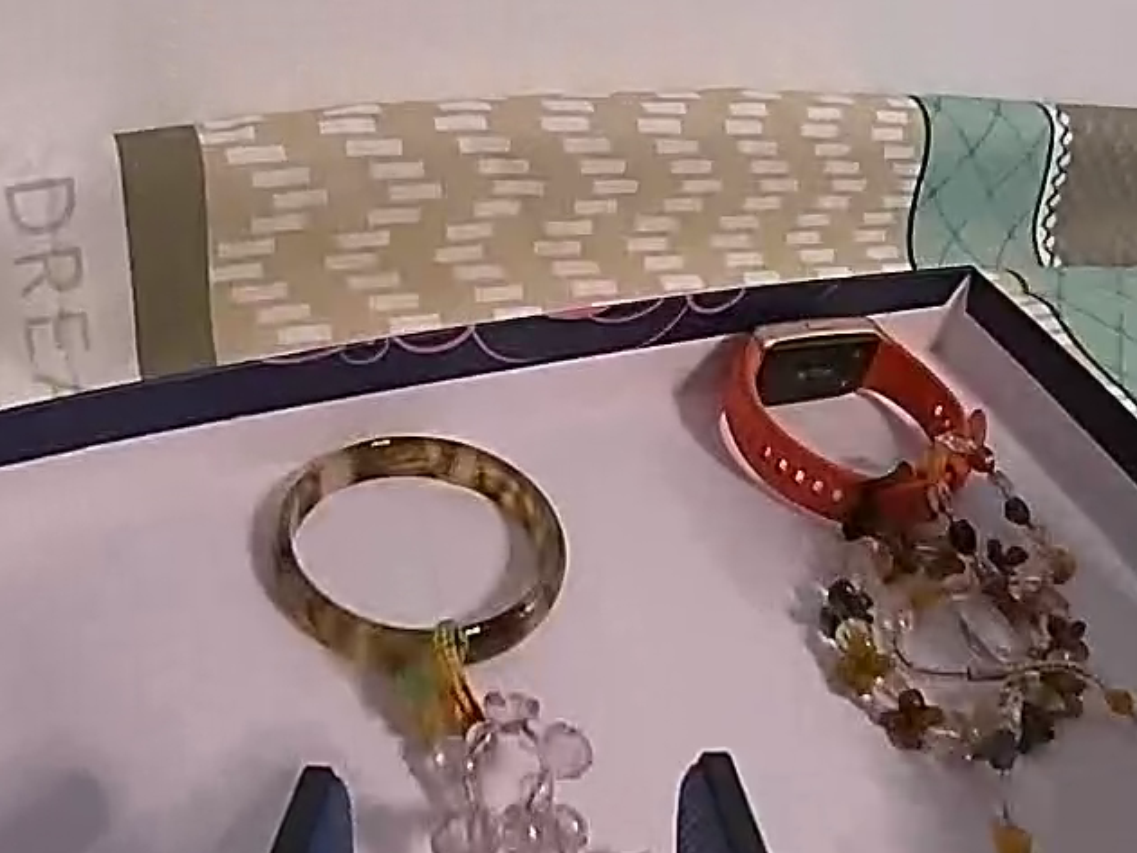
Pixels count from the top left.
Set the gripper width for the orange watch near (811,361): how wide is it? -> 6.8 centimetres
